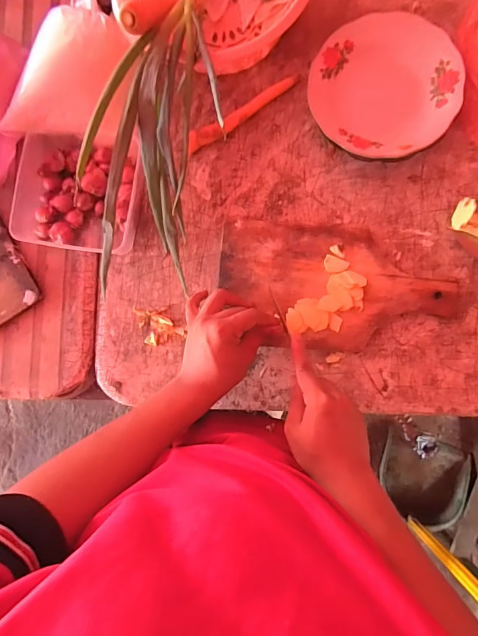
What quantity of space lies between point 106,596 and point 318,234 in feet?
1.429

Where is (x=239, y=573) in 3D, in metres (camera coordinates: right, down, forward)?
(0.000, 0.161, 0.247)

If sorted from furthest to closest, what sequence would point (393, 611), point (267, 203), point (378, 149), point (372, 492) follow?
point (267, 203) > point (378, 149) > point (372, 492) > point (393, 611)

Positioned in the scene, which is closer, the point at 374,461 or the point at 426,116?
the point at 426,116

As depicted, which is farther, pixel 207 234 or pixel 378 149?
pixel 207 234

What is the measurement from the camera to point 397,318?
506 mm

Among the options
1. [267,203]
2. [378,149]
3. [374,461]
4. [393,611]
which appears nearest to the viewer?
[393,611]

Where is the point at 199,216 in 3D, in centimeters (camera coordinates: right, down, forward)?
(-5.4, -13.8, 54.9)

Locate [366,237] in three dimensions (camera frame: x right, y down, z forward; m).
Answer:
(0.162, -0.101, 0.509)

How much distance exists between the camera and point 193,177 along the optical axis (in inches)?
21.88

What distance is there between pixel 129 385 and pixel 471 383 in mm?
438

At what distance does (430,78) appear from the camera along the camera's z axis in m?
0.501

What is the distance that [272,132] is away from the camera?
1.790 ft

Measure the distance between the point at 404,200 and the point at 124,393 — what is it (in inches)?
17.55

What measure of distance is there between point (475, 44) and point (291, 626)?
594mm

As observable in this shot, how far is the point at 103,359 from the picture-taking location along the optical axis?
1.793ft

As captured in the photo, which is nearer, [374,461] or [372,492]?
[372,492]

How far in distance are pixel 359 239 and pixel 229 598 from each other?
414 millimetres

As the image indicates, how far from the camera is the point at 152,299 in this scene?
1.793 ft

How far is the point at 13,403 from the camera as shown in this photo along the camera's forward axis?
1.357 m

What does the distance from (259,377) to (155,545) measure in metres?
0.285

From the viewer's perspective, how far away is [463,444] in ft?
4.047

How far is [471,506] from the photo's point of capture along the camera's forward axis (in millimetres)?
1102
